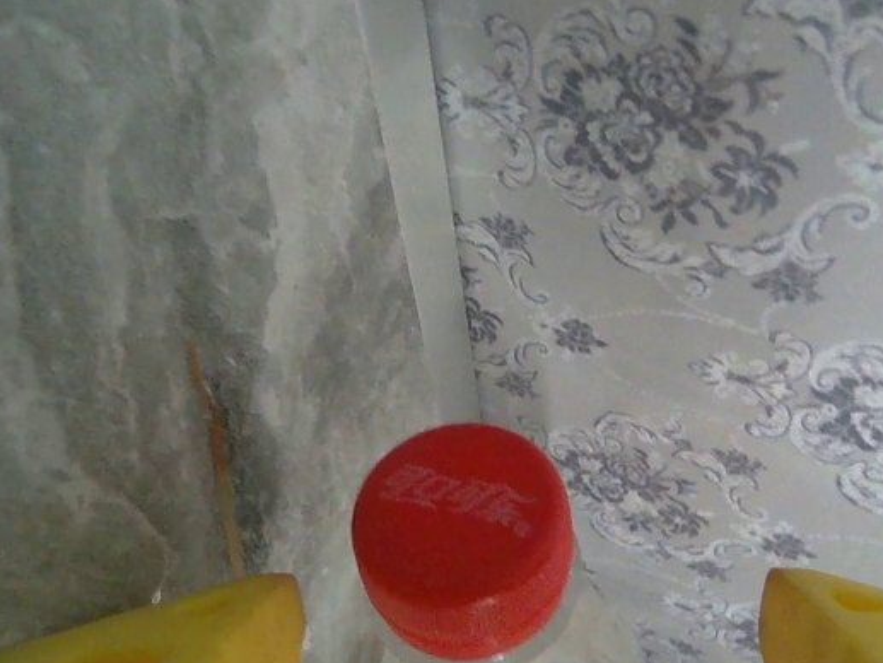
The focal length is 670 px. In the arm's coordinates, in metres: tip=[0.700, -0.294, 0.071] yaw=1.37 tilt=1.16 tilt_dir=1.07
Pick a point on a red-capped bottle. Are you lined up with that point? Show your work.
Red-capped bottle: at (499, 658)
Going straight down, the gripper lands at: (523, 603)
Gap right in the picture ~ -0.007 m
Gap up in the picture ~ -0.004 m
Picture right, in the arm's axes = (cos(yaw), sin(yaw)) = (cos(1.37), sin(1.37)) = (0.199, 0.980)
Picture up, in the arm's axes = (-sin(yaw), cos(yaw)) = (-0.980, 0.199)
Move = gap right * picture right + gap up * picture up = -0.007 * (0.199, 0.980) + (-0.004) * (-0.980, 0.199) = (0.003, -0.008) m
Goal = tip + move = (0.700, -0.294) + (0.003, -0.008) = (0.703, -0.302) m
Distance to move = sqrt(0.003**2 + (-0.008)**2) = 0.009 m
Lined up (within 0.02 m)? 0.009 < 0.02, so yes
